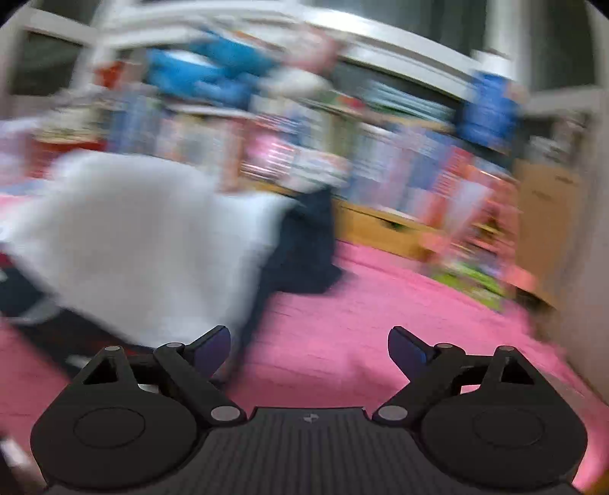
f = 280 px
Depth of the jacket @ (x=126, y=243) from the viewer?
(1) 12.3 cm
(2) 6.7 cm
(3) 22.5 cm
(4) 3.6 cm
3
Estimate how far the surface at (x=346, y=294) lies from the wooden cabinet @ (x=385, y=228) in the physical scene.
(1) 28.7 cm
(2) 78.9 cm
(3) 47.6 cm
1
For this image, determine the depth of the wooden cabinet @ (x=385, y=228).
(1) 125.0 cm
(2) 30.3 cm
(3) 61.5 cm
3
Depth to the surface at (x=415, y=326), please.
(1) 73.0 cm
(2) 23.5 cm
(3) 34.3 cm
(4) 50.0 cm
3
Checking: how far is the surface at (x=193, y=79) from my camera right now?
(1) 30.5 cm
(2) 17.1 cm
(3) 54.3 cm
3
Which object, the surface at (x=128, y=221) or the surface at (x=410, y=180), has more distance to the camera?
(1) the surface at (x=410, y=180)
(2) the surface at (x=128, y=221)
1
Tell me the distance between the camera and the surface at (x=346, y=294).
(1) 26.4 cm
(2) 38.1 cm
2
